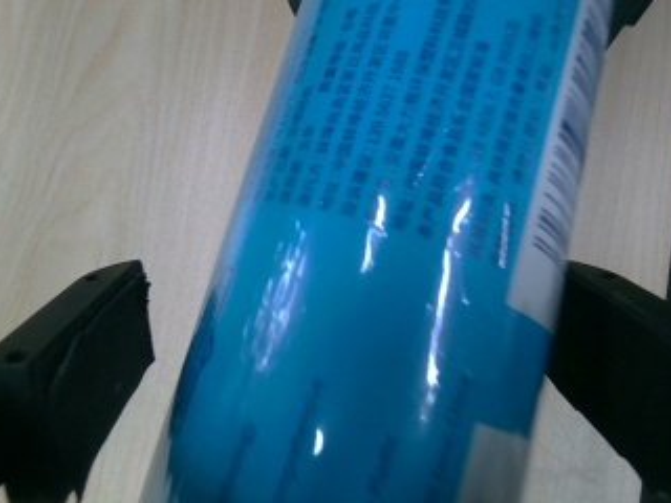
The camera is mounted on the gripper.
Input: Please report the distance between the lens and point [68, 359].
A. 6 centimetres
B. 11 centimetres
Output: A
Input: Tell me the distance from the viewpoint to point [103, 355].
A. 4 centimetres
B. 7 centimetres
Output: B
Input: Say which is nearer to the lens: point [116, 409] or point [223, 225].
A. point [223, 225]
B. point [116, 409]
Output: B
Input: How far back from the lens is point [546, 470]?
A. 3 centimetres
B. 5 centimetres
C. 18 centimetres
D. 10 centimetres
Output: C
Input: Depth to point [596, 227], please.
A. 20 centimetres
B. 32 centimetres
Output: A
